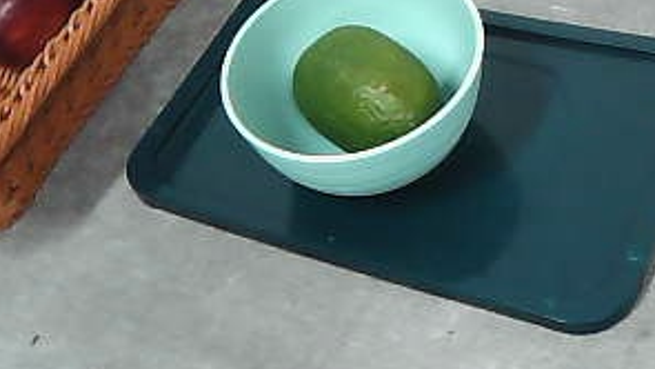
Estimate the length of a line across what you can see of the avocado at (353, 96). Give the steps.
True size ≈ 5.4 cm
Edge pixels: (319, 132), (403, 47)
Apparent size = √((403 − 319)² + (132 − 47)²) = 120 px
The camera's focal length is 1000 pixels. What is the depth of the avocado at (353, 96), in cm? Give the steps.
Depth = focal length × true size ÷ apparent size = 1000 × 5.4 ÷ 120 = 45.0 cm
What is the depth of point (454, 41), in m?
0.46
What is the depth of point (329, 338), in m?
0.44
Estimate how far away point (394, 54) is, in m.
0.45
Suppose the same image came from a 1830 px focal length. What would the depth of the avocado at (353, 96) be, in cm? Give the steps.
Depth = focal length × true size ÷ apparent size = 1830 × 5.4 ÷ 120 = 82.3 cm
